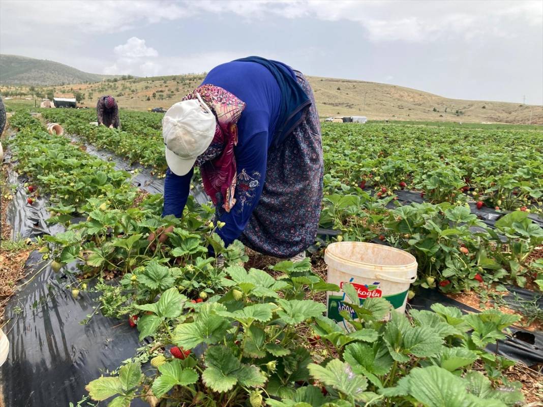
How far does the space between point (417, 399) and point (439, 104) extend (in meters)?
89.2

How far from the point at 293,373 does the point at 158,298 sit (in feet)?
3.42

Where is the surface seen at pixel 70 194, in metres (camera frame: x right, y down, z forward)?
(-2.04, -0.09, 3.73)

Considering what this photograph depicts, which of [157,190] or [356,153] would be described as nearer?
[157,190]

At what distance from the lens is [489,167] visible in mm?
5055

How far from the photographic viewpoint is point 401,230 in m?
2.74

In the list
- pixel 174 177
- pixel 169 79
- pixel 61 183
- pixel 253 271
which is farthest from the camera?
pixel 169 79

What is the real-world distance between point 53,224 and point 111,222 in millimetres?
1662

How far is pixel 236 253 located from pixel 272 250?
0.73 meters

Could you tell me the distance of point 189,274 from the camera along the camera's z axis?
7.07ft

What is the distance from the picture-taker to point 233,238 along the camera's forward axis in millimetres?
2309

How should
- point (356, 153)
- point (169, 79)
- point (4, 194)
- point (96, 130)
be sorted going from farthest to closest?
1. point (169, 79)
2. point (96, 130)
3. point (356, 153)
4. point (4, 194)

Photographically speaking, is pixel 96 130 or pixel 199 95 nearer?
pixel 199 95

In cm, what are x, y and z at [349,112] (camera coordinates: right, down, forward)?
(1233, -1447, 5841)

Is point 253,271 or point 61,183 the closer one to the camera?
point 253,271

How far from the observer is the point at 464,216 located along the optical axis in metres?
2.55

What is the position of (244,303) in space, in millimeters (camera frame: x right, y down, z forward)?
(-107, 391, 1441)

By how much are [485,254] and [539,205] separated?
255 cm

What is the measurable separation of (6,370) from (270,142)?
6.37ft

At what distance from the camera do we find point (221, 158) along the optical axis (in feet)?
7.27

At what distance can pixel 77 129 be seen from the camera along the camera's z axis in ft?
37.8

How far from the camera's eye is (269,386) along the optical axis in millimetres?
1273

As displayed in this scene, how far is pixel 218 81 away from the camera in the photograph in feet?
6.96
